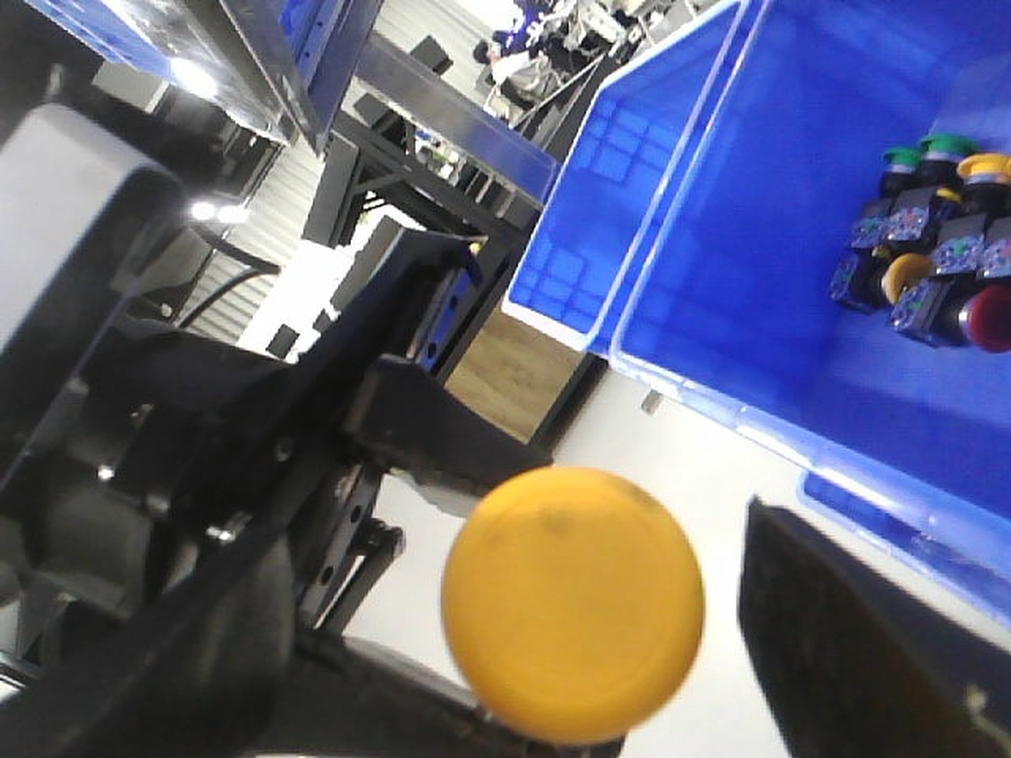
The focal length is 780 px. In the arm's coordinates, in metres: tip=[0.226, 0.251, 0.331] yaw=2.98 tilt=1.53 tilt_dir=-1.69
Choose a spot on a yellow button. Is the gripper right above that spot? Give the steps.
Yellow button: at (574, 604)
Spot straight below the gripper: (520, 574)
Offset right in the image ≈ 0.005 m
Offset up in the image ≈ -0.006 m
Image right, in the arm's axes = (cos(yaw), sin(yaw)) = (cos(2.98), sin(2.98)) = (-0.987, 0.161)
Image up, in the arm's axes = (-sin(yaw), cos(yaw)) = (-0.161, -0.987)
Move = offset right * image right + offset up * image up = 0.005 * (-0.987, 0.161) + (-0.006) * (-0.161, -0.987) = (-0.004, 0.007) m
New position = tip + move = (0.226, 0.251) + (-0.004, 0.007) = (0.222, 0.258) m
Length of the move = sqrt((-0.004)^2 + 0.007^2) = 0.008 m
Lined up (within 0.02 m)? 0.008 < 0.02, so yes
